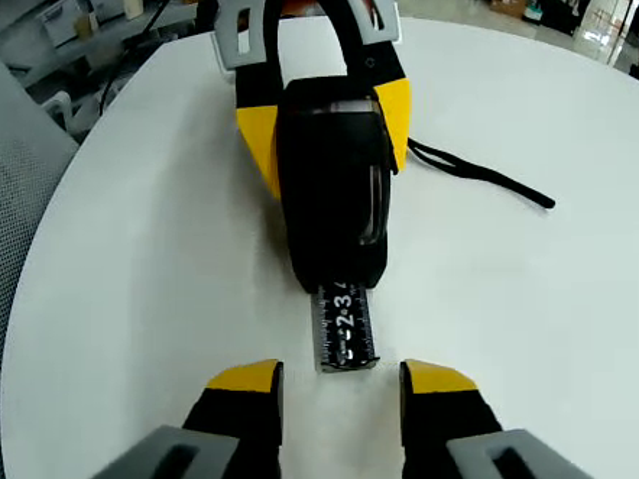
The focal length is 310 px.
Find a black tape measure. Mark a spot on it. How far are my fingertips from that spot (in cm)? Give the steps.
Where the fingertips would meet: at (354, 360), depth ≈ 12.5 cm
Black tape measure: at (341, 306), depth ≈ 13.4 cm
Ahead = object depth − fingertip depth = 13.4 − 12.5 = 0.9 cm
Right of the fingertips ≈ -0.5 cm
Down from the fingertips ≈ -2.3 cm
Total distance = √(ahead² + right² + down²) = √(0.9² + (-0.5)² + (-2.3)²) = 2.5 cm
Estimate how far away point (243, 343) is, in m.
0.135
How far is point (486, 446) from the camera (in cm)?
5.0
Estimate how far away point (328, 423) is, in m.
0.115
